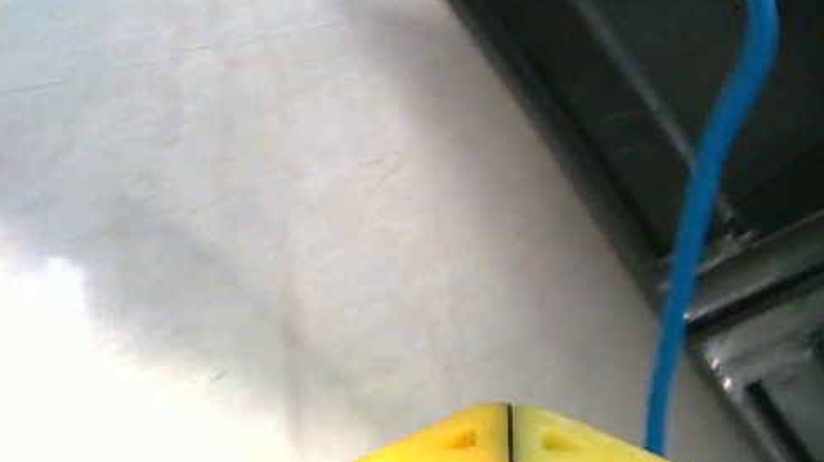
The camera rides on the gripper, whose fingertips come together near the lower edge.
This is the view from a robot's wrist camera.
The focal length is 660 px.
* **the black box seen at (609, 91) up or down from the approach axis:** Up.
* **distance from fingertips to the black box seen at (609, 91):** 8.0 cm.
